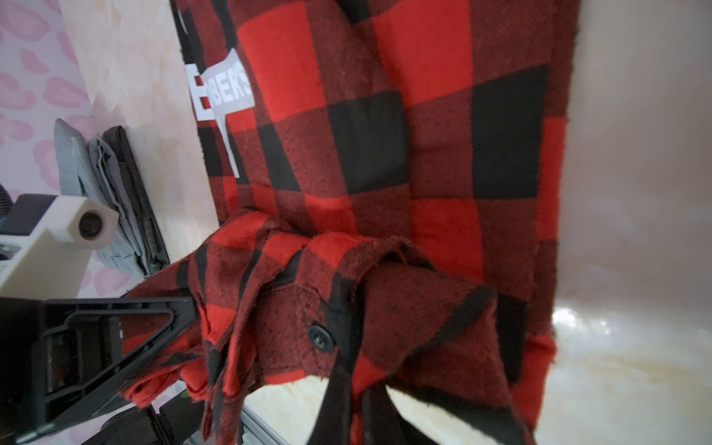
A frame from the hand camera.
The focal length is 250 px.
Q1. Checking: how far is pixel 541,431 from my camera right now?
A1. 116 mm

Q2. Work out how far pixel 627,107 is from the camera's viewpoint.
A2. 76 mm

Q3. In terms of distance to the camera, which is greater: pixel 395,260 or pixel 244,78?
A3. Pixel 244,78

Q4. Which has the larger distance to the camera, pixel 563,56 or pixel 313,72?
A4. Pixel 313,72

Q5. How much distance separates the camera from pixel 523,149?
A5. 85 mm

